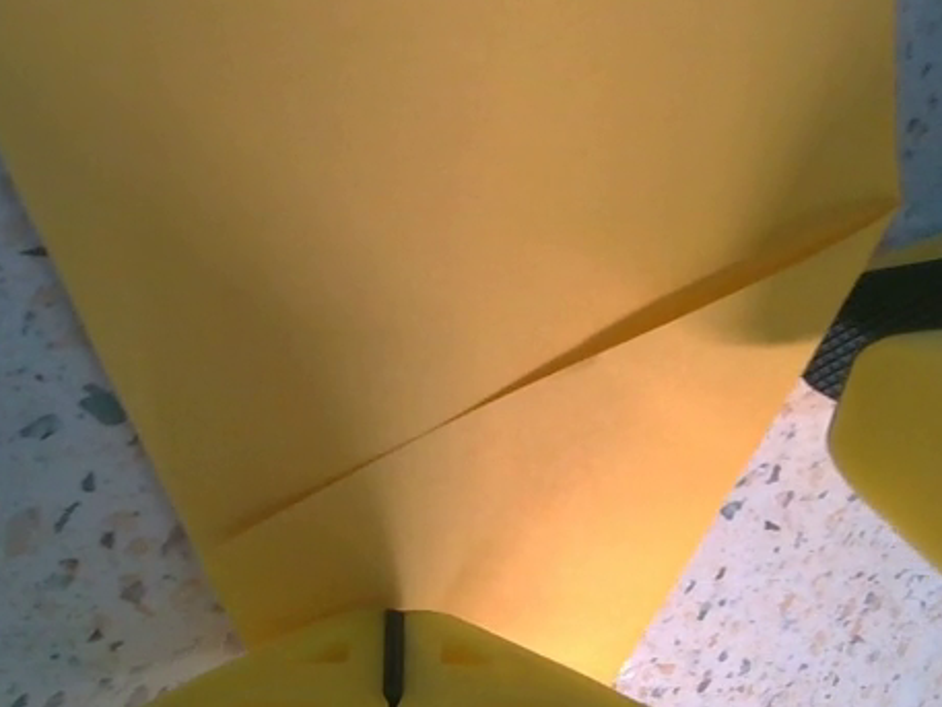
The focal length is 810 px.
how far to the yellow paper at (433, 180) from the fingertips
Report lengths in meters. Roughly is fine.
0.05
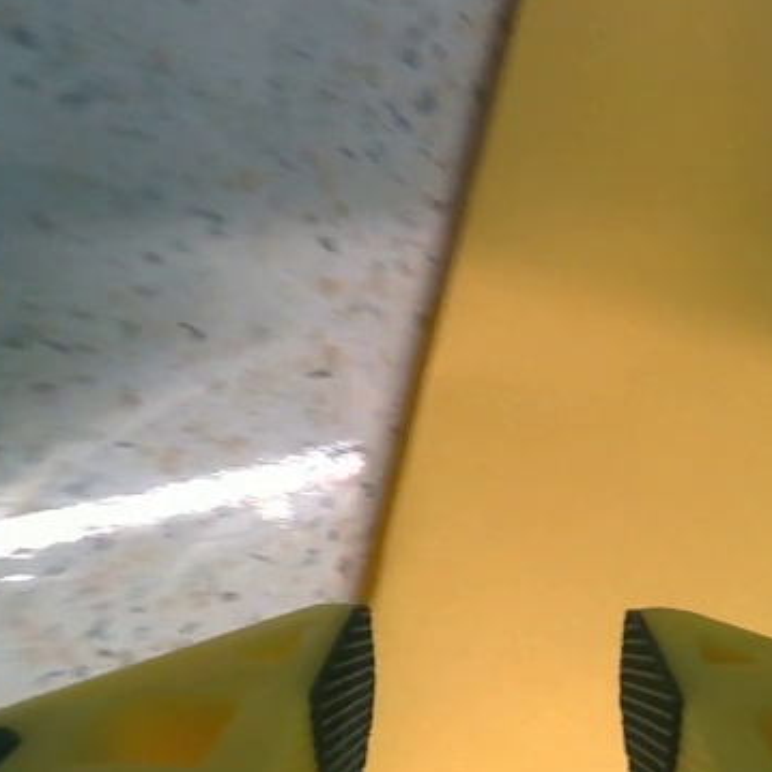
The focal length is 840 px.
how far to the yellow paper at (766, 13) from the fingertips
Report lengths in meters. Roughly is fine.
0.13
